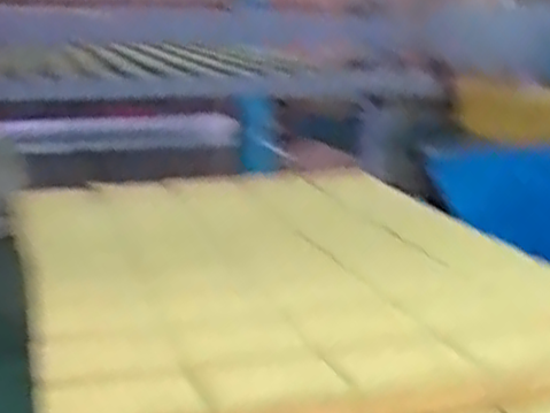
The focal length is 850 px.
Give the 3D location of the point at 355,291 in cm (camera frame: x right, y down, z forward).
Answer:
(10.7, 11.3, 112.2)

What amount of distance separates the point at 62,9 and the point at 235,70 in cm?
63.7

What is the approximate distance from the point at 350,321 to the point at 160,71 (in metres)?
1.187

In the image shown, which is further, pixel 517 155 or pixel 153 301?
pixel 517 155

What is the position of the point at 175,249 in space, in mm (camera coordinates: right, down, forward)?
(-193, 82, 1640)

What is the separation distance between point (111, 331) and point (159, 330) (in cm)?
6.6

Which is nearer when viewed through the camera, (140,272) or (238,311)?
(238,311)

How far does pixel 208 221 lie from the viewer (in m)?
1.694

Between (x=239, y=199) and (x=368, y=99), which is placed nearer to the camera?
(x=239, y=199)

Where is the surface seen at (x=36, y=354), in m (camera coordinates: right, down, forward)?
(-0.283, 0.176, 1.008)

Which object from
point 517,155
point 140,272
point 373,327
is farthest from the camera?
point 517,155

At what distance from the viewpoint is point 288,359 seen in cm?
99.0

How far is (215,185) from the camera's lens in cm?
176.4

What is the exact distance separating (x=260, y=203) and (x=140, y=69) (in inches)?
21.68

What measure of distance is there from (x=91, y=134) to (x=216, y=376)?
1963 mm

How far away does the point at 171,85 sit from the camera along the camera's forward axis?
2172 mm

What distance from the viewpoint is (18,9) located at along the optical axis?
93.85 inches

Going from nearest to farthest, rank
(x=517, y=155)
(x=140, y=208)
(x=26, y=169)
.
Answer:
(x=140, y=208), (x=517, y=155), (x=26, y=169)

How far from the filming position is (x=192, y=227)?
5.504ft

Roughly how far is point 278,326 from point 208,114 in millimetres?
1940

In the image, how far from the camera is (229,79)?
2267 millimetres

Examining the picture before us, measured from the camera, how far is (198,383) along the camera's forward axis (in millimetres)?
980

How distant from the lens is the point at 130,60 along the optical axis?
2019 millimetres
